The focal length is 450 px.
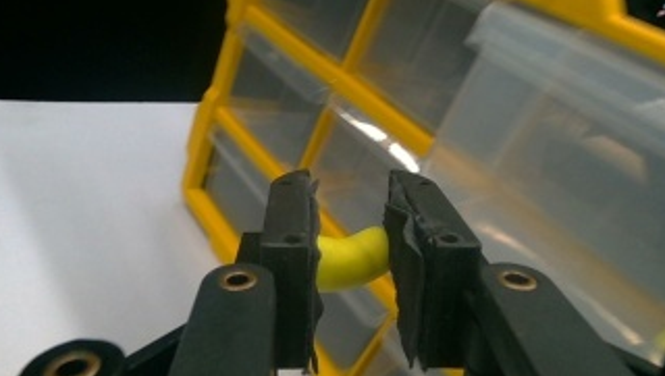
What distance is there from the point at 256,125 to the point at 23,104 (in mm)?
311

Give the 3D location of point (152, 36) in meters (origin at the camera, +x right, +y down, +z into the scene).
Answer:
(-0.486, -0.410, 1.186)

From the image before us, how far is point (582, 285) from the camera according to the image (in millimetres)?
199

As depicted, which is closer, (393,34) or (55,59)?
(393,34)

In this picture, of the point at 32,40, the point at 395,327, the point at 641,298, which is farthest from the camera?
the point at 32,40

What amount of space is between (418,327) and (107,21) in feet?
4.055

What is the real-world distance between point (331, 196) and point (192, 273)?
0.157 metres

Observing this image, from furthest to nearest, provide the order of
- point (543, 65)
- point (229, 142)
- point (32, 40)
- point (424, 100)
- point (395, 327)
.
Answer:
point (32, 40)
point (229, 142)
point (395, 327)
point (424, 100)
point (543, 65)

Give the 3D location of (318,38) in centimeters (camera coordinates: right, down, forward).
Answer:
(-1.0, -10.6, 31.7)

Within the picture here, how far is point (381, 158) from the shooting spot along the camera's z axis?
285 millimetres

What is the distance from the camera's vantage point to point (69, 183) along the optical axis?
1.391 feet

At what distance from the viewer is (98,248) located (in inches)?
14.85

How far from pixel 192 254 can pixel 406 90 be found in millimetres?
254

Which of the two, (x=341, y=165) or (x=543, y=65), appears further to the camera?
(x=341, y=165)

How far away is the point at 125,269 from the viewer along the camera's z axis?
37.1 cm

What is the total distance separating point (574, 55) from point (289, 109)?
0.784 feet

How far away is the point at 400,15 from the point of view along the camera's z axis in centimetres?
27.0

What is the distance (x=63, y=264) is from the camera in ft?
1.146

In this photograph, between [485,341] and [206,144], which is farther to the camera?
[206,144]

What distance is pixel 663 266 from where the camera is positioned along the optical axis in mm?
179

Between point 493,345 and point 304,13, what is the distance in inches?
11.95

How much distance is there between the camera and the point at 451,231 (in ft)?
0.261

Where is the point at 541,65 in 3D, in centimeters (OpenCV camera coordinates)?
(6.2, -3.6, 13.5)
